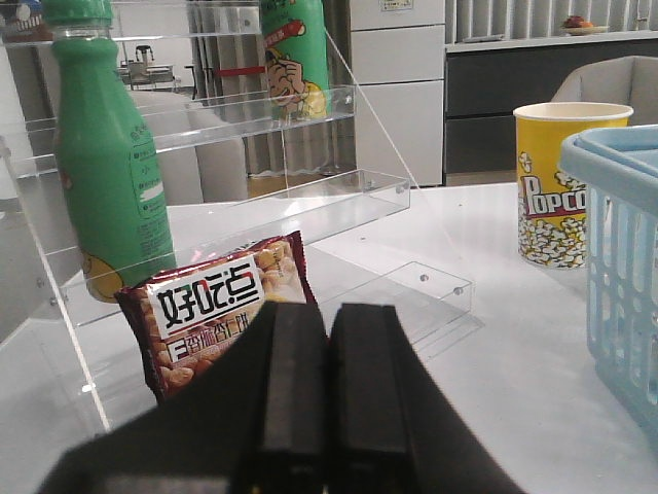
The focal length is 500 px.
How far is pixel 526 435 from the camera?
1.170 ft

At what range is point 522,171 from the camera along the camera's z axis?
0.582 meters

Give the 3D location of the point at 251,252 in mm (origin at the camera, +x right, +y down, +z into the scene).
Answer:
(-59, 21, 378)

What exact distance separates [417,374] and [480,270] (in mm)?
543

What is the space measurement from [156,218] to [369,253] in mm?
358

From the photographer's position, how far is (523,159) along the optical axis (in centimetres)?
57.3

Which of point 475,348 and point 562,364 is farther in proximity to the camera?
point 475,348

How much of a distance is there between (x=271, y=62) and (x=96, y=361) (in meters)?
0.339

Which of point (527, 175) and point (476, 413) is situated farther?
point (527, 175)

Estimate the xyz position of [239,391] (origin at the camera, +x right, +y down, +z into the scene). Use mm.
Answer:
(-14, 27, 80)

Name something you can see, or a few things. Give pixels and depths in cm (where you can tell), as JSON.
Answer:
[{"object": "clear acrylic shelf", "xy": [256, 112]}, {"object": "yellow popcorn cup", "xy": [554, 181], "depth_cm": 55.2}, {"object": "red snack bag", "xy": [216, 309], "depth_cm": 35.4}]

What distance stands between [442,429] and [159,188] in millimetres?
329

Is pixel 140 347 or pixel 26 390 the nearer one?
pixel 140 347

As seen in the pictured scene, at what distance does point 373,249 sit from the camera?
68.9 centimetres

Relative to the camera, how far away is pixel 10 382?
457 mm

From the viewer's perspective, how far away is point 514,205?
0.811 meters

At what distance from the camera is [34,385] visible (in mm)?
450

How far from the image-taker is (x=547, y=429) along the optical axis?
36.0 cm
